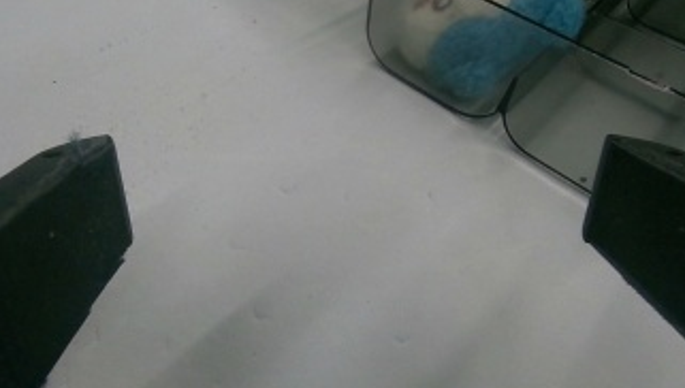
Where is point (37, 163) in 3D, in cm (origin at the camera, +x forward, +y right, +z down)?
(6.9, -4.7, -0.5)

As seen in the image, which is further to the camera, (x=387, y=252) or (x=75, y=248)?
(x=387, y=252)

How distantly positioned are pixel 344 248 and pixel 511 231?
5.3cm

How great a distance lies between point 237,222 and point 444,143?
7.7 centimetres

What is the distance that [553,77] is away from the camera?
0.139 m

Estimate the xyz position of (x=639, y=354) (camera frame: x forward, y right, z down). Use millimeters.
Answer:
(125, 79, 43)

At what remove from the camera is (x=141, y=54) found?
0.575ft

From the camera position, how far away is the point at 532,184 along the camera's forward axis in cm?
15.7

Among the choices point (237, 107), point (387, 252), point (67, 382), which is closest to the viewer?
point (67, 382)

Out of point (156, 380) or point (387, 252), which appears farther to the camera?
point (387, 252)

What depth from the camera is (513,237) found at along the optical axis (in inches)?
5.63

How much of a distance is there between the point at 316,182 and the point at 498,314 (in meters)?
0.065

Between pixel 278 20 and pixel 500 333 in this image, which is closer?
pixel 500 333

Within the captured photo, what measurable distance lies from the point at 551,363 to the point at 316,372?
6.1 cm

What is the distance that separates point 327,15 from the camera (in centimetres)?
20.4

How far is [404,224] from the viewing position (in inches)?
5.57

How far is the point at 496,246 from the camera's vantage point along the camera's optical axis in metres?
0.141

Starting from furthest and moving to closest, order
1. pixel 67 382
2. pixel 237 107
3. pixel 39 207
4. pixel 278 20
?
pixel 278 20
pixel 237 107
pixel 67 382
pixel 39 207

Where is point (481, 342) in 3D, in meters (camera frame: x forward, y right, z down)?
(0.122, 0.036, 0.039)

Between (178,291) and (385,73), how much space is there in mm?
113

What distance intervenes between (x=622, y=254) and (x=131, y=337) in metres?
0.107

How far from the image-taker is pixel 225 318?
118 mm

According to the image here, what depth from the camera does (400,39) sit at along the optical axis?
16.7cm
